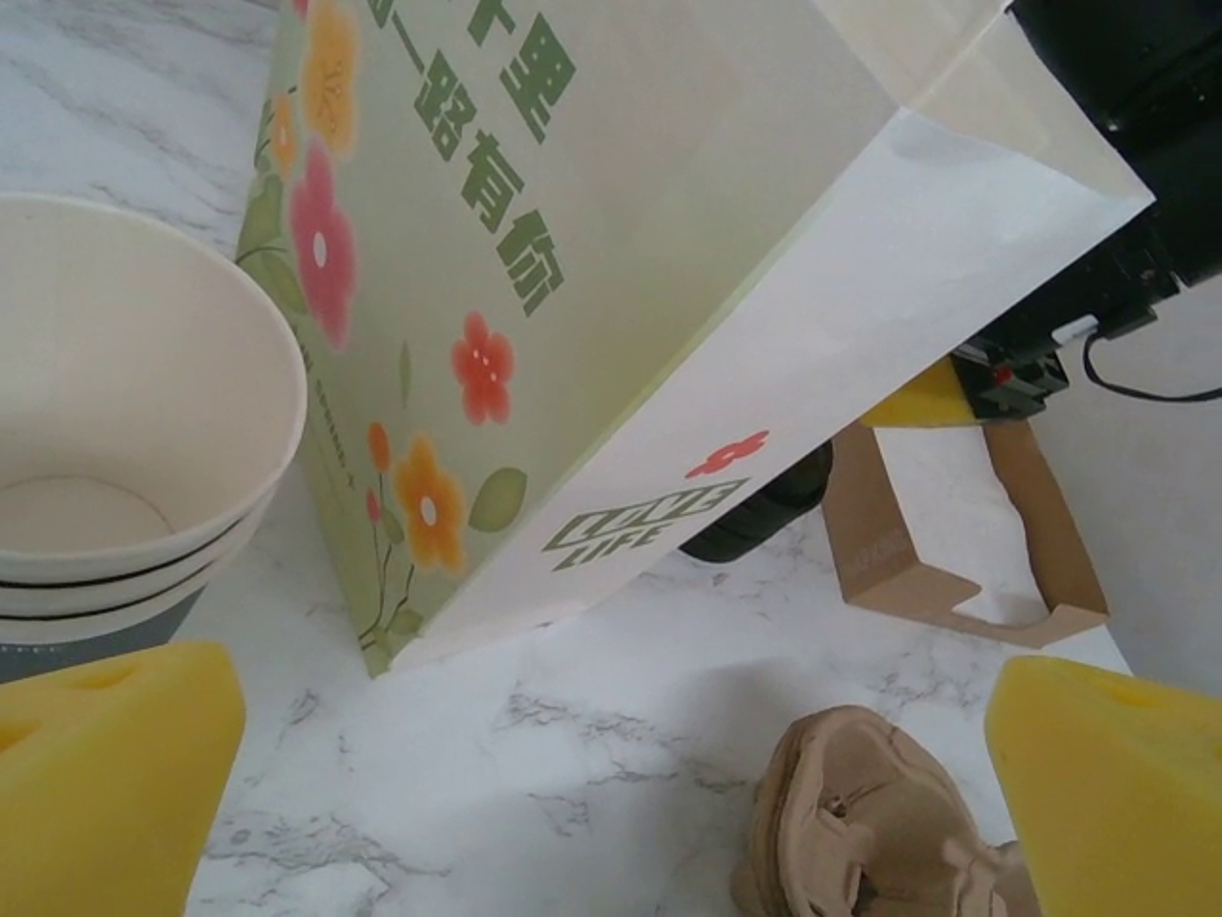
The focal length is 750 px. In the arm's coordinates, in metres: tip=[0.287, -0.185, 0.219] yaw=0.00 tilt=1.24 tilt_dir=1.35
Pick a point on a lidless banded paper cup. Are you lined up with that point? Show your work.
Lidless banded paper cup: at (115, 421)
Spot straight below the gripper: (271, 888)
Error right in the image: about -0.087 m
Error up in the image: about 0.101 m
Image right, in the arm's axes = (cos(yaw), sin(yaw)) = (cos(0.00), sin(0.00)) = (1.000, 0.000)
Image up, in the arm's axes = (-sin(yaw), cos(yaw)) = (0.000, 1.000)
Move = error right * image right + error up * image up = -0.087 * (1.000, 0.000) + 0.101 * (0.000, 1.000) = (-0.087, 0.101) m
Goal = tip + move = (0.287, -0.185) + (-0.087, 0.101) = (0.200, -0.084) m
Distance to move = sqrt((-0.087)^2 + 0.101^2) = 0.133 m
Lined up (within 0.02 m)? 0.133 >= 0.02, so no
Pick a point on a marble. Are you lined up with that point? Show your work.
Marble: at (611, 803)
Spot straight below the gripper: (271, 888)
Error right in the image: about 0.126 m
Error up in the image: about 0.042 m
Image right, in the arm's axes = (cos(yaw), sin(yaw)) = (cos(0.00), sin(0.00)) = (1.000, 0.000)
Image up, in the arm's axes = (-sin(yaw), cos(yaw)) = (0.000, 1.000)
Move = error right * image right + error up * image up = 0.126 * (1.000, 0.000) + 0.042 * (0.000, 1.000) = (0.126, 0.042) m
Goal = tip + move = (0.287, -0.185) + (0.126, 0.042) = (0.413, -0.143) m
Distance to move = sqrt(0.126^2 + 0.042^2) = 0.133 m
Lined up (within 0.02 m)? 0.133 >= 0.02, so no
